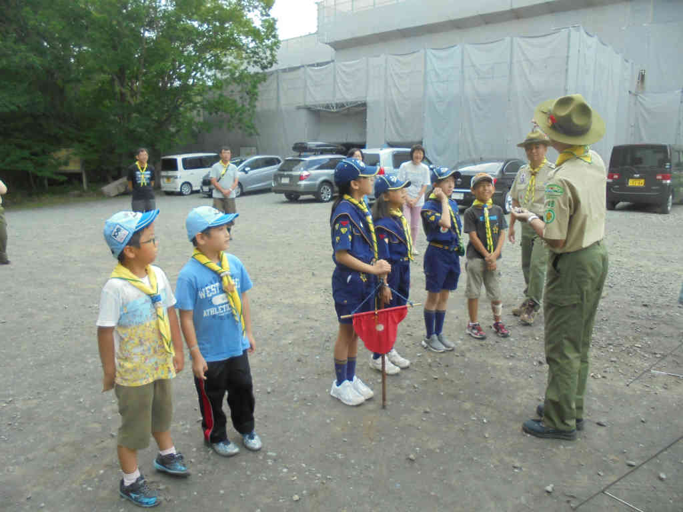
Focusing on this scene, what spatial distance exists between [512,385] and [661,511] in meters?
1.51

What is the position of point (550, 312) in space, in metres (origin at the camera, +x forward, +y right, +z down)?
(3.36, 1.34, 0.36)

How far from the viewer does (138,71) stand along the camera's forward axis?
870 inches

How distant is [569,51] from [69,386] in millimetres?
19337

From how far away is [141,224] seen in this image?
104 inches

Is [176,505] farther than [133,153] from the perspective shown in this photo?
No

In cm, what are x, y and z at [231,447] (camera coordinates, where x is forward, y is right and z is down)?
(324, -68, 119)

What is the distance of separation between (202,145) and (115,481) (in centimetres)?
3218

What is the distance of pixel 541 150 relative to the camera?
5.24 metres

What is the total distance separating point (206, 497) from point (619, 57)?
2370 cm

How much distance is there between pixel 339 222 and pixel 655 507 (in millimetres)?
2411

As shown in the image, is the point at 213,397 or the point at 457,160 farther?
the point at 457,160

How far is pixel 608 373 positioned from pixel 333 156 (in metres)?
15.7

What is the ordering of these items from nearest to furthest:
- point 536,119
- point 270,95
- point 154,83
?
1. point 536,119
2. point 154,83
3. point 270,95

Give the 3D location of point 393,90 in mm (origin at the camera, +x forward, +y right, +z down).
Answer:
(23688, 2373, -7511)

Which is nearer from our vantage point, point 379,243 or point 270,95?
point 379,243

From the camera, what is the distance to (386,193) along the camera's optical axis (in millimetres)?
4090

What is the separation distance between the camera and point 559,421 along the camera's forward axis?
11.0ft

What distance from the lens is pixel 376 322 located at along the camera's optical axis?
3600 mm

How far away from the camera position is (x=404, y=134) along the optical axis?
23.6 m

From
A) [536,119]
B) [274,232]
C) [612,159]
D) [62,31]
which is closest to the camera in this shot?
[536,119]

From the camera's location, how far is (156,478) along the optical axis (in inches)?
119

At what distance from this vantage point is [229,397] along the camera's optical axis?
10.7ft
